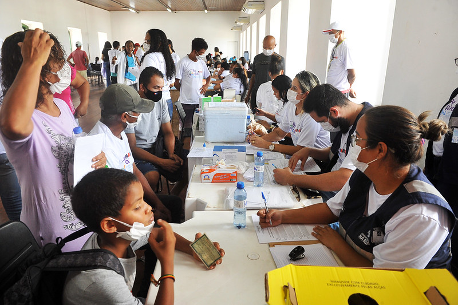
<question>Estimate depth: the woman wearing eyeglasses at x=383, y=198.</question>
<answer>54.6 inches.</answer>
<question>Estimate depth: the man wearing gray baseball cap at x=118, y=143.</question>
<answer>77.7 inches.</answer>
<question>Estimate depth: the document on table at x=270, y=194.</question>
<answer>74.9 inches.</answer>
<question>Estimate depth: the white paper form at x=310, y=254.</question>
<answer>57.6 inches.</answer>
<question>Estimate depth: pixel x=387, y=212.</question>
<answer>52.0 inches.</answer>
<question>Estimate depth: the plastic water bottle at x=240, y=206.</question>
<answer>63.9 inches.</answer>
